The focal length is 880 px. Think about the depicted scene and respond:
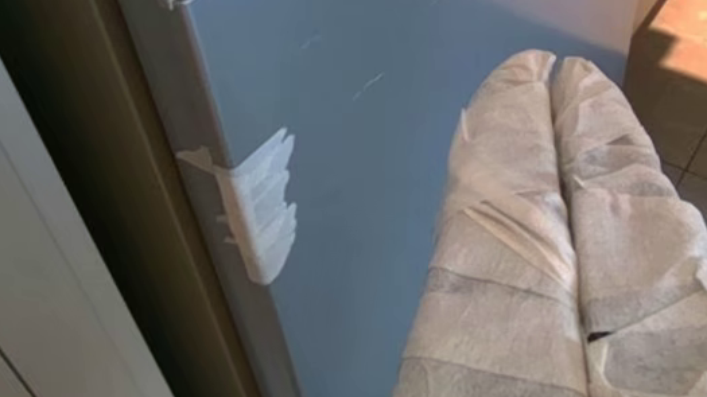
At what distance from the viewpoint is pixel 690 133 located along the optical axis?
134.8cm

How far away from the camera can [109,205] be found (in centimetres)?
52.1

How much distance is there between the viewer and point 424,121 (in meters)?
0.59

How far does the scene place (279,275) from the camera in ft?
1.67

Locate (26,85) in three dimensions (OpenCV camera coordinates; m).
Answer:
(-0.161, -0.058, 0.462)

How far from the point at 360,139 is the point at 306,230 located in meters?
0.06

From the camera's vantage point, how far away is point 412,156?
59.7cm

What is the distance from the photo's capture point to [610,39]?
3.046 feet

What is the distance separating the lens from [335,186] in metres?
0.52

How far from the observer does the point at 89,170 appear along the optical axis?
50.0 centimetres

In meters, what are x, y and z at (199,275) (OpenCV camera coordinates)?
(-0.089, 0.043, 0.543)

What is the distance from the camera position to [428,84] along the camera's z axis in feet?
1.88

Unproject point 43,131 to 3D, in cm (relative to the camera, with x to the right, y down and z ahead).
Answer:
(-16.1, -3.7, 49.1)

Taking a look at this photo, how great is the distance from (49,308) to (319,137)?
0.17 meters
